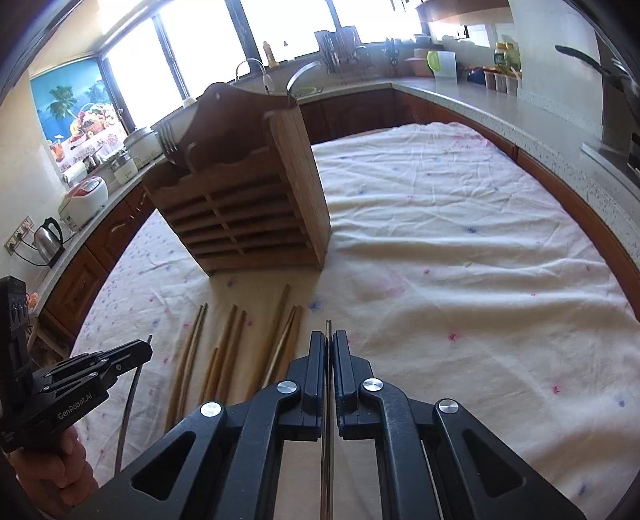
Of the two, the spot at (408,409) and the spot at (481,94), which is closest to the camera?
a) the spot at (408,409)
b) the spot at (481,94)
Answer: a) the spot at (408,409)
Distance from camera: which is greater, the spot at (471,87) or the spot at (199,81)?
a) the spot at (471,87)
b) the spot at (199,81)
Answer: b) the spot at (199,81)
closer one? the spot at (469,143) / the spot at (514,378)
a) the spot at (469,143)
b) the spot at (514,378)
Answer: b) the spot at (514,378)
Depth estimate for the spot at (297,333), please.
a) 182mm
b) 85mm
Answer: a) 182mm
